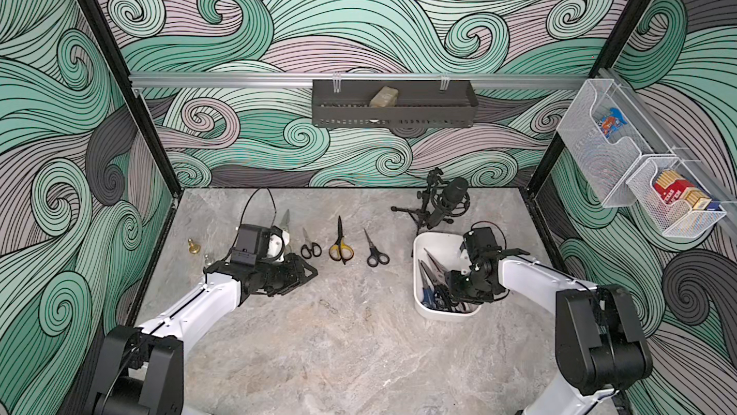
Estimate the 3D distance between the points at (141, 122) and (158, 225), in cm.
31.6
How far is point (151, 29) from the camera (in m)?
0.890
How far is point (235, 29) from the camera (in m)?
0.897
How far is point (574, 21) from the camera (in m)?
0.875
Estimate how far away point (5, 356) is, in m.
0.635
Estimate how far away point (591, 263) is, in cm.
100.3
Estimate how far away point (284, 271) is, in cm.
78.6
